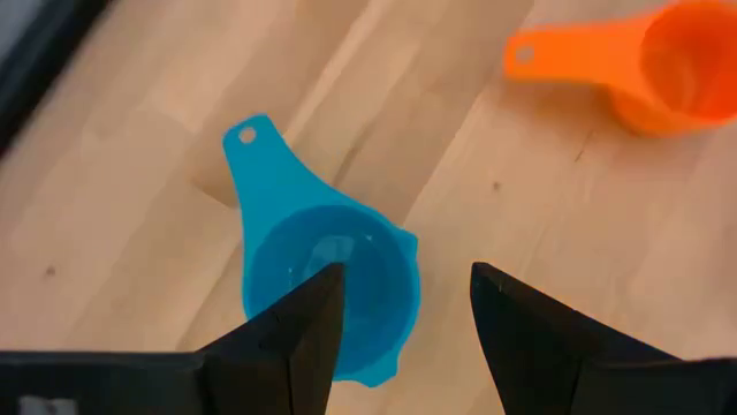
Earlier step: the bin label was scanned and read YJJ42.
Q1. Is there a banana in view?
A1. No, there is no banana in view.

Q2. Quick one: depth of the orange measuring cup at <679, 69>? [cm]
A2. I'd estimate 22.4 centimetres.

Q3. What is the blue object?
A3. A small measuring cup

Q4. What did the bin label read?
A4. YJJ42

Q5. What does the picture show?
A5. A black two-fingered gripper is over a blue measuring cup on a wooden surface, with an orange cup at the upper right.

